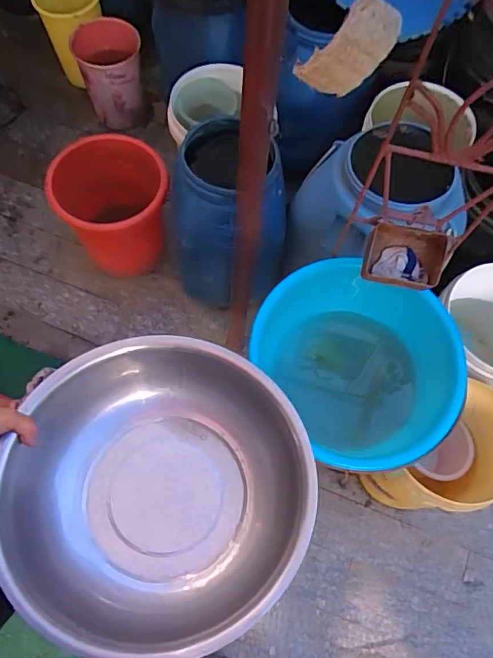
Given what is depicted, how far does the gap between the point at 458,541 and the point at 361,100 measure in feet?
4.113

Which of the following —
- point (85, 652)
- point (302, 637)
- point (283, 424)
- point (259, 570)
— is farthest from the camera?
point (302, 637)

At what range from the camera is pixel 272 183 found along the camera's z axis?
1.121 m

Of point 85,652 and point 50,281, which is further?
point 50,281

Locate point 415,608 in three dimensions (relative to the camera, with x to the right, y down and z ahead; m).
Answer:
(0.440, 0.724, 1.080)

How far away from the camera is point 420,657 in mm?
1025

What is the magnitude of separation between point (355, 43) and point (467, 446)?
88.9 cm

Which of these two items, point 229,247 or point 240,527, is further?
point 229,247

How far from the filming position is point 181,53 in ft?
5.311

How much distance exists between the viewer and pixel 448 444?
3.448ft

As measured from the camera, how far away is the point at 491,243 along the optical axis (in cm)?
119.6

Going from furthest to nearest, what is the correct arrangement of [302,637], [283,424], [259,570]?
[302,637], [283,424], [259,570]

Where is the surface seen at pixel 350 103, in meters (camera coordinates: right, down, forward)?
(0.298, -0.627, 1.413)

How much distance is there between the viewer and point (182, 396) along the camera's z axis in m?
0.645

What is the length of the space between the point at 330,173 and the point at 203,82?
569mm

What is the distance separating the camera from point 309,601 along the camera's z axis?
1.077 m

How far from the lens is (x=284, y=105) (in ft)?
4.586

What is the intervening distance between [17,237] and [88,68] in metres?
0.610

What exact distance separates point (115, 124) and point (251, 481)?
154.6cm

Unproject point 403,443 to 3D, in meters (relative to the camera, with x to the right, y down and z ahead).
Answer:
(0.262, 0.194, 0.734)

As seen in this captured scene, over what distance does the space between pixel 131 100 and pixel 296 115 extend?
628 millimetres

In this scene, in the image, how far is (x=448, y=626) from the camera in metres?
1.065

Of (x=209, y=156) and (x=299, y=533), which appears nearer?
(x=299, y=533)
